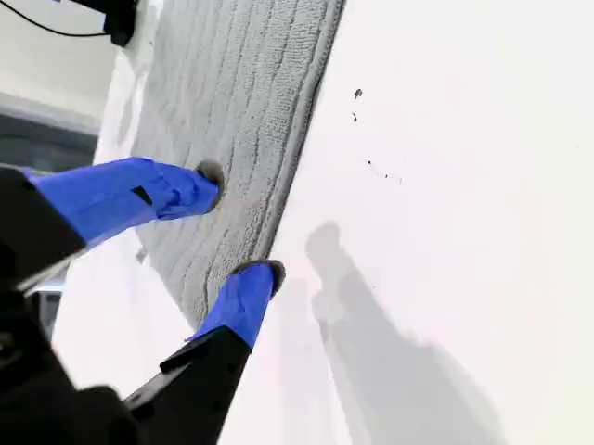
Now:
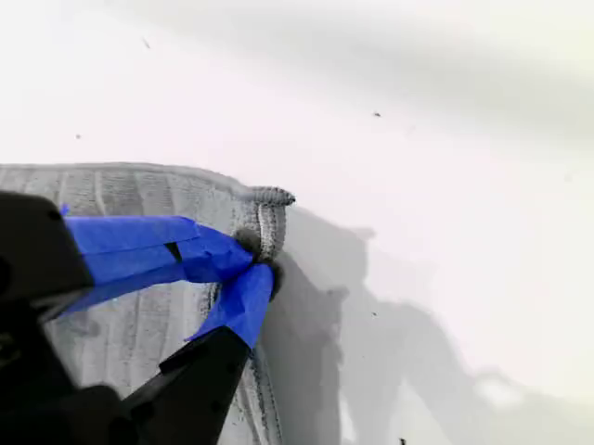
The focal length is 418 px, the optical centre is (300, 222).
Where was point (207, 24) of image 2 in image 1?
out of view
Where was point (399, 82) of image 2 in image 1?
out of view
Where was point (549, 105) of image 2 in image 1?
out of view
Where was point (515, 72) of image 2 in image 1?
out of view
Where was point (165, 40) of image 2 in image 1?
out of view
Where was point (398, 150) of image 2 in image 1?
out of view
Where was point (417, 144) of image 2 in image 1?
out of view
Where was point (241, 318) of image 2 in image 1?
on the gripper
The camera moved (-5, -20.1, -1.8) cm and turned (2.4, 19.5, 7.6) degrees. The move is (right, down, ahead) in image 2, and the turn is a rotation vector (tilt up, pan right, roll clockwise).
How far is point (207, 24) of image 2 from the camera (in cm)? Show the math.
In image 1: out of view, so can't triangulate
Depth by eye ≈ 20.9 cm
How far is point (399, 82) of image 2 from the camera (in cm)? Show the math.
In image 1: out of view, so can't triangulate
Depth by eye ≈ 17.1 cm
